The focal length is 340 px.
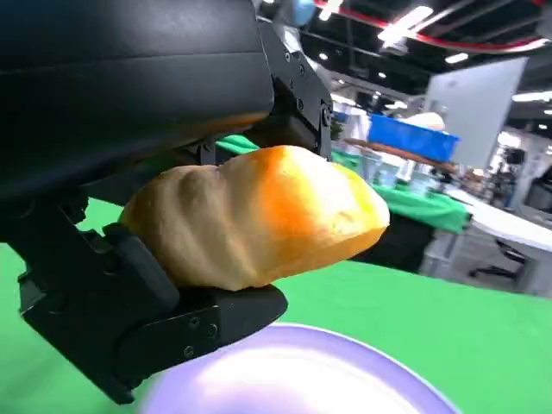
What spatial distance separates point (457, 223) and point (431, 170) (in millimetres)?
204

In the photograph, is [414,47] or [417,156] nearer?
[417,156]

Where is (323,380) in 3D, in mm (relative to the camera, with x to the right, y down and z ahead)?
(30, 124, 242)

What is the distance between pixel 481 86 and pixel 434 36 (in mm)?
4885

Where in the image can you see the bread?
(260, 216)

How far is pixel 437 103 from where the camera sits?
1.39m

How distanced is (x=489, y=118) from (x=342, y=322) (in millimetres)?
1111

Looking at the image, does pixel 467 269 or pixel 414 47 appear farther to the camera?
pixel 414 47

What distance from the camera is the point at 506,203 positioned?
4434mm

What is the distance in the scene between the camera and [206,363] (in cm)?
21.7

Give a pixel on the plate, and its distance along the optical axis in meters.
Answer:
(293, 379), 0.236 meters

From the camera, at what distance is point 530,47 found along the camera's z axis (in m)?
4.49

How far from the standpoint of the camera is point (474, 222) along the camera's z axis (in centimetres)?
90.5

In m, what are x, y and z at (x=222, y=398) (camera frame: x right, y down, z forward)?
(-0.035, 0.116, 0.205)

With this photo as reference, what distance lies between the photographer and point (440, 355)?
1.064ft

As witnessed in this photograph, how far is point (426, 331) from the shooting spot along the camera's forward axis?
0.36 metres

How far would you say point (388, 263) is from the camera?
867mm

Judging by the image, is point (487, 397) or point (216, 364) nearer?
point (216, 364)

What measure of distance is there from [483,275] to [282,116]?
10.541ft
